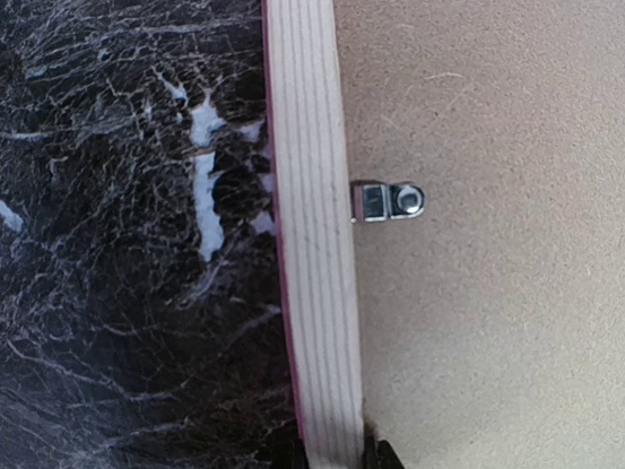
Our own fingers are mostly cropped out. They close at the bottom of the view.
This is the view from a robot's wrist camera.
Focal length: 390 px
(1) What is the fingertip distance to the small metal clip at column 378, row 200 in centimetres? Leave out the unit.
Solution: 6.7
